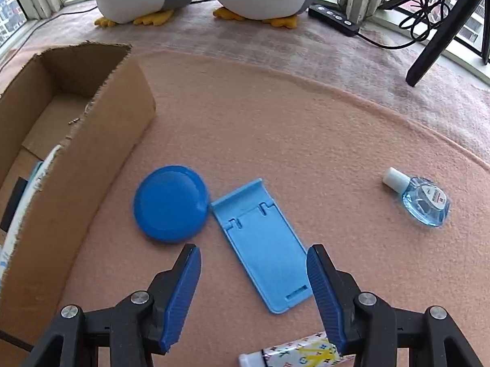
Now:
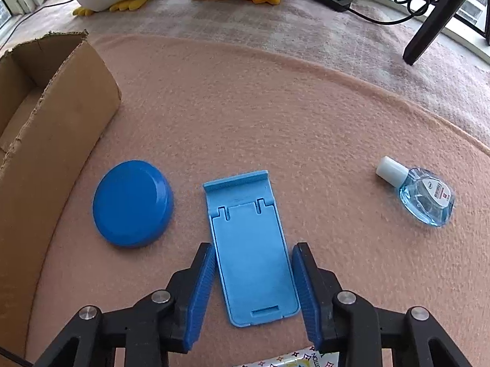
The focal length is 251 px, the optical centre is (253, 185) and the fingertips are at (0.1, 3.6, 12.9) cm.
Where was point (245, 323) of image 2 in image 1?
[283, 307]
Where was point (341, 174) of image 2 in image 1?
[354, 182]
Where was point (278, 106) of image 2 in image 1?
[299, 123]
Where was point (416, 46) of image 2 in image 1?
[418, 69]
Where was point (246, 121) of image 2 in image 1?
[272, 135]
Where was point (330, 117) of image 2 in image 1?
[343, 133]
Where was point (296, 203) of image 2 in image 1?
[317, 205]
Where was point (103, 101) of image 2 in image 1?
[142, 110]
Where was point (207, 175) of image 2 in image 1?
[240, 181]
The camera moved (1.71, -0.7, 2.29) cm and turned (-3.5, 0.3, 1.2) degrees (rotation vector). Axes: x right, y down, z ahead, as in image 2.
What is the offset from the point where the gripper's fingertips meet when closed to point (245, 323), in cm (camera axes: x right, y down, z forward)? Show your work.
Match in image 1: (283, 307)
Lens distortion: too large to triangulate
Depth ≈ 11.1 cm
Right of the camera ≈ -0.4 cm
Down from the camera ≈ 6.8 cm
Offset = (right, down, depth) - fingertips = (-0.4, 6.8, 11.1) - (0.1, 3.6, 12.9) = (-0.5, 3.2, -1.8) cm
Is that point where the fingertips would close? no
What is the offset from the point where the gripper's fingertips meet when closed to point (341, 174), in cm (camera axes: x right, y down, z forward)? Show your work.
Match in image 1: (354, 182)
Lens distortion: too large to triangulate
Depth ≈ 14.2 cm
Right of the camera ≈ 5.3 cm
Down from the camera ≈ -0.6 cm
Offset = (right, down, depth) - fingertips = (5.3, -0.6, 14.2) - (0.1, 3.6, 12.9) = (5.2, -4.2, 1.3) cm
Is that point where the fingertips would close? no
